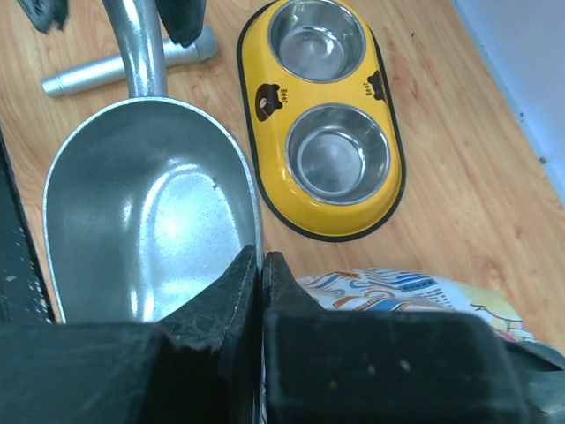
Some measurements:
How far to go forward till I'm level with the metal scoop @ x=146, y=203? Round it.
~2 centimeters.

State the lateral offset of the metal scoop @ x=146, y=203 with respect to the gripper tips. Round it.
Left by 5 centimeters.

